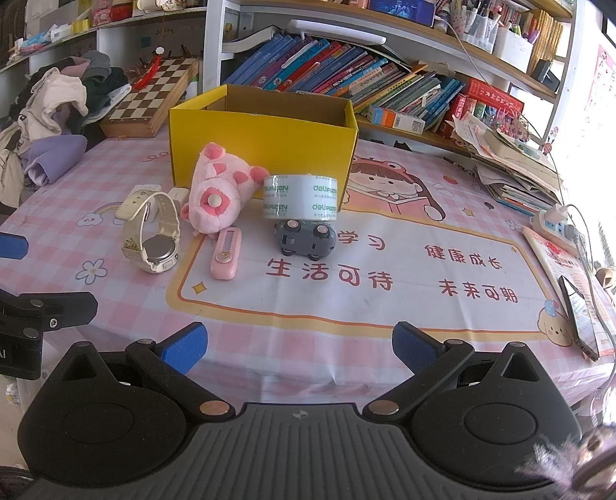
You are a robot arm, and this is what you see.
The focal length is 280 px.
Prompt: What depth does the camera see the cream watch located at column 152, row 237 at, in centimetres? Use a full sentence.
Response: In camera coordinates, the cream watch located at column 152, row 237 has a depth of 28.0cm.

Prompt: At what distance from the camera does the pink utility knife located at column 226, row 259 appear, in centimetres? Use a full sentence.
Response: The estimated depth of the pink utility knife located at column 226, row 259 from the camera is 26.9cm.

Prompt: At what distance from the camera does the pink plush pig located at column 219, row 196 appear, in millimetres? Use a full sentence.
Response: The distance from the camera to the pink plush pig located at column 219, row 196 is 282mm.

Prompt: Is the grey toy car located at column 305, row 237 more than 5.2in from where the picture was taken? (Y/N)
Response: Y

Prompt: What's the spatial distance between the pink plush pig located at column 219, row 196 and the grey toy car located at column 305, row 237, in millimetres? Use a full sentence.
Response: The actual distance between the pink plush pig located at column 219, row 196 and the grey toy car located at column 305, row 237 is close to 98mm.

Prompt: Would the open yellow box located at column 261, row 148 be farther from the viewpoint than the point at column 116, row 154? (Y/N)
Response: N

